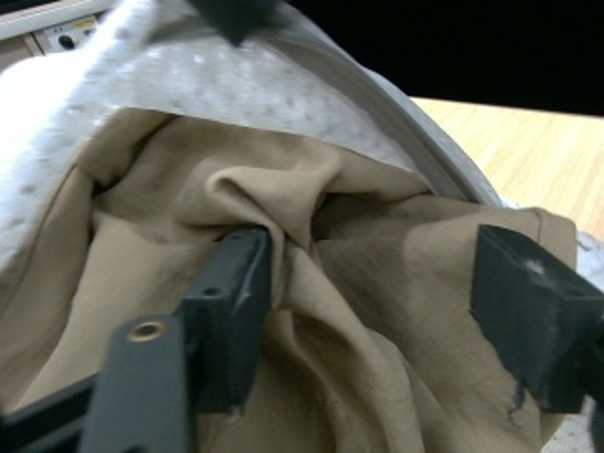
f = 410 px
Along the camera's viewing axis, the surface at [150, 325] is 2.8 inches out.
Relative to the camera, the surface at [282, 216] sits at a depth of 3.8 inches.
Relative to the camera, the surface at [308, 150] sits at a depth of 3.7 inches.
The surface at [593, 323] is at a depth of 2.5 inches.
From the camera's viewpoint, the farther of the surface at [176, 131] and the surface at [559, 331] is the surface at [176, 131].
The distance of the surface at [176, 131] from the surface at [593, 323] is about 3.6 inches.
